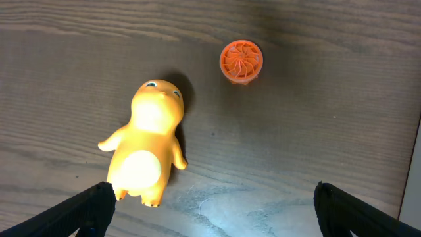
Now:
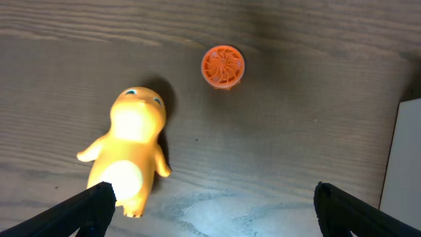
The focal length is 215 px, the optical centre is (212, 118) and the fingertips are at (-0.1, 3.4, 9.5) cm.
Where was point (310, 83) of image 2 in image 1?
[329, 79]
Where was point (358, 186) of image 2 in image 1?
[378, 185]
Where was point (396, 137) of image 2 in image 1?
out of view
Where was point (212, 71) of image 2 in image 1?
[230, 65]
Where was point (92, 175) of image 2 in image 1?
[112, 165]
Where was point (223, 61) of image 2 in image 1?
[242, 55]
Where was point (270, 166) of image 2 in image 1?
[286, 162]
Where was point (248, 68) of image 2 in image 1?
[266, 63]
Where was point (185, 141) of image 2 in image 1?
[201, 135]
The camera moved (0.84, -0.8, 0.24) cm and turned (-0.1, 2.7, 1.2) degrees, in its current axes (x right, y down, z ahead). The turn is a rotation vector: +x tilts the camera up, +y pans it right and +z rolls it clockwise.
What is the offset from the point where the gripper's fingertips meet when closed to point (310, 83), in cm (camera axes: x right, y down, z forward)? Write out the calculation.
Same point in image 1: (329, 79)
Lens distortion: small
Corrected for the turn = (329, 79) rotated by (0.1, -2.7, -1.2) degrees = (315, 77)
Disparity in y = 77 - 83 = -6 px, too small to triangulate
Depth by eye ~ 26.5 cm
Right of the camera = (x - centre x) * depth / focal length = (310 - 212) * 26.5 / 215 = 12.1 cm
Down from the camera = (y - centre y) * depth / focal length = (83 - 118) * 26.5 / 215 = -4.3 cm
From the fingertips = (right, down, depth) - fingertips = (12.1, -4.3, 26.5) - (-0.1, 3.4, 9.5) = (12.2, -7.7, 17.0) cm
Between the fingers? no
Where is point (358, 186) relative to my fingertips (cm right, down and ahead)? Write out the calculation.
Same point in image 1: (378, 185)
Lens distortion: small
Corrected for the turn = (378, 185) rotated by (0.1, -2.7, -1.2) degrees = (364, 179)
Disparity in y = 179 - 186 = -7 px, too small to triangulate
Depth by eye ~ 24.7 cm
Right of the camera ~ 17.0 cm
Down from the camera ~ 7.9 cm
From the fingertips = (right, down, depth) - fingertips = (17.0, 7.9, 24.7) - (-0.1, 3.4, 9.5) = (17.1, 4.5, 15.2) cm
Between the fingers? no
